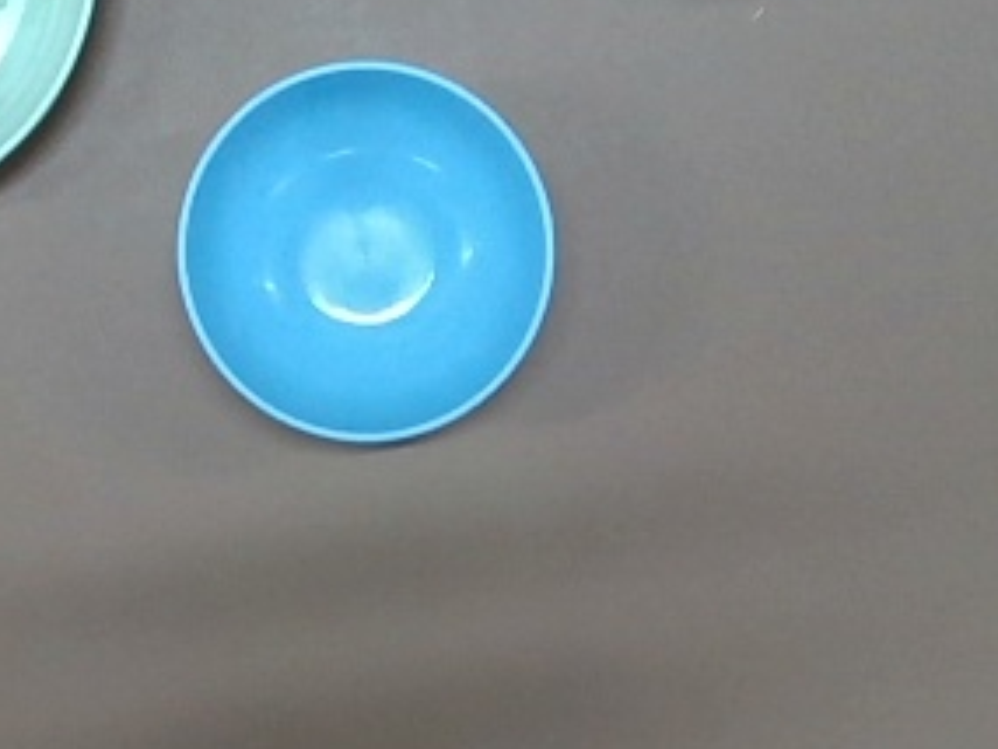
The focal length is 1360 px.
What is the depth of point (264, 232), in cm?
51.6
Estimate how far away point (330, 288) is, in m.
0.53
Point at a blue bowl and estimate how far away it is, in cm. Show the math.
Position in the image: (365, 215)
Edge pixels: (365, 64), (365, 439)
Span in pixels = 439 - 64 = 375 px
Real span ≈ 13.5 cm
Depth = focal length * real span / span in pixels = 1360 * 13.5 / 375 = 49.0 cm
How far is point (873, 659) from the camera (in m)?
0.56
